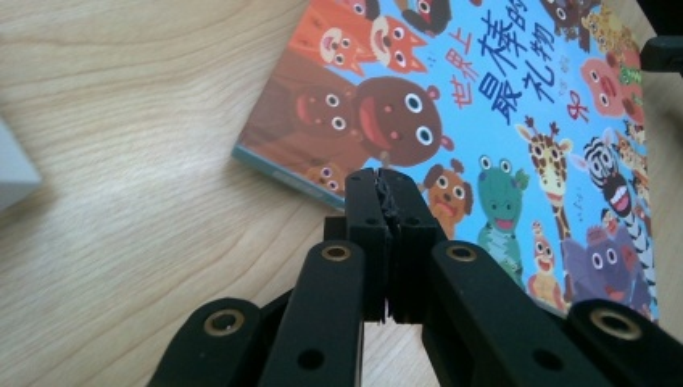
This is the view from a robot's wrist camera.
Prompt: Looking at this photo, is the spot at column 318, row 176 farther from the camera than the spot at column 371, row 257?
Response: Yes.

Prompt: Looking at this photo, is the spot at column 63, row 305 farther from the camera than the spot at column 619, row 212?
Response: No.

Prompt: Looking at this photo, is the spot at column 195, row 139 farther from the camera than the spot at column 39, row 360?
Response: Yes.

Prompt: I'd like the distance from the camera to the spot at column 124, row 212. Report lengths in centimetres. Don't use digits.
Response: Twelve centimetres.

Prompt: dist the spot at column 318, row 176 to the spot at column 39, row 360? Report lengths in centimetres. Don't use digits.
Response: Ten centimetres.

Prompt: Kindly provide the distance between the spot at column 63, row 305 and the spot at column 124, row 212. Report lengths in centimetres. Don't use digits.
Response: Three centimetres.

Prompt: How far is the spot at column 619, row 212 away from the spot at column 195, row 139? Report lengths in centimetres. Don't use digits.
Response: Twenty-five centimetres.

